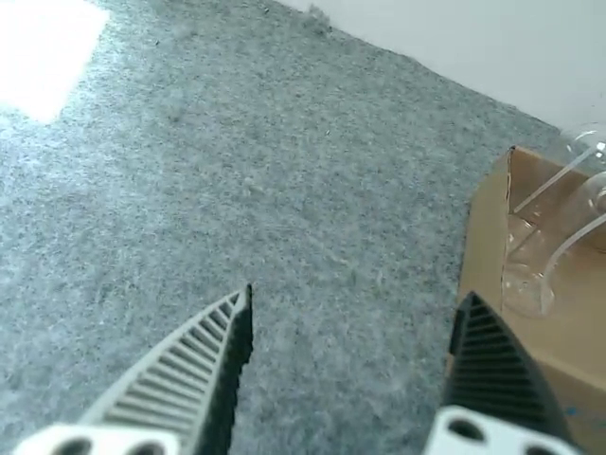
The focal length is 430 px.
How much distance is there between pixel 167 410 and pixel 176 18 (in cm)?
40.8

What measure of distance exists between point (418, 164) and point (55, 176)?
0.842 ft

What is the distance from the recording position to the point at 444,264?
0.922 ft

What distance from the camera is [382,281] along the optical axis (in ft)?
0.855

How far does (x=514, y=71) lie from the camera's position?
0.422 m

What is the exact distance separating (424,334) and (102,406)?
19.8 centimetres

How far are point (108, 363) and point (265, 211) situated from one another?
12.5 centimetres

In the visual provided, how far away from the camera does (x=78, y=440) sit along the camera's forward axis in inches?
2.76

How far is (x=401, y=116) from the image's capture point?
0.381 meters

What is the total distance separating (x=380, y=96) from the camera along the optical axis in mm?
393

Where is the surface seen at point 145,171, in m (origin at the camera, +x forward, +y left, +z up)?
(0.274, 0.100, 0.038)

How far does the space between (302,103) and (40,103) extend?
19.2 centimetres

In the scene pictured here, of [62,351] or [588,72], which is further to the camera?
[588,72]

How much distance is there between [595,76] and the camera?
1.292ft

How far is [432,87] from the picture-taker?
42.4 centimetres

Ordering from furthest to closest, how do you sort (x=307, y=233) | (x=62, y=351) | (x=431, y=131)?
1. (x=431, y=131)
2. (x=307, y=233)
3. (x=62, y=351)

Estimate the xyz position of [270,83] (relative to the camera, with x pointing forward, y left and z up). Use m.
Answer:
(0.369, 0.027, 0.126)

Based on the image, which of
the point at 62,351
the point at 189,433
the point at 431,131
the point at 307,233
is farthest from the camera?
the point at 431,131

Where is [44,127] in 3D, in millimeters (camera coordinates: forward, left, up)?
(277, 166, 66)

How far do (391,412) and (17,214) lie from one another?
0.224 meters

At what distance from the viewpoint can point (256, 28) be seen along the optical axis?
0.424 meters

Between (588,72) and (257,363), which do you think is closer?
(257,363)

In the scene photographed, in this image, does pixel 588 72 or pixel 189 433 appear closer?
pixel 189 433
